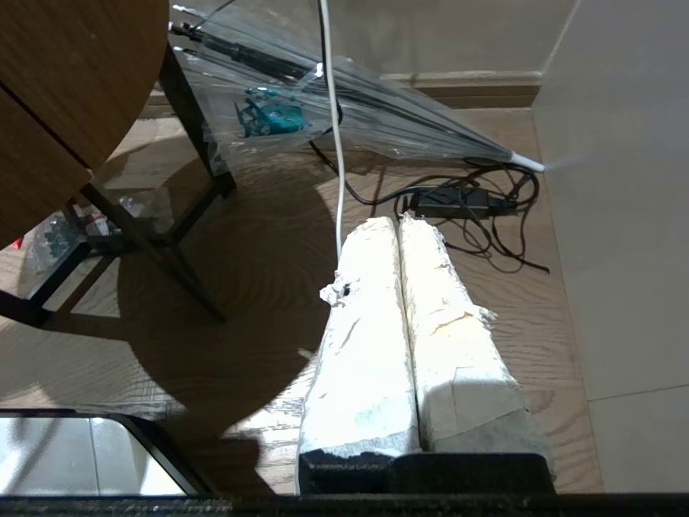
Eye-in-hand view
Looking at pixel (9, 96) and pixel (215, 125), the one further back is pixel (215, 125).
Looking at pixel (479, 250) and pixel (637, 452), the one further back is pixel (479, 250).
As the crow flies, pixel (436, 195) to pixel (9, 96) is 612 millimeters.
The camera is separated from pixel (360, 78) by 679 millimeters.
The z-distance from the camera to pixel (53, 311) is 711 millimeters.
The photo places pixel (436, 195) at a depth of 752 millimeters.
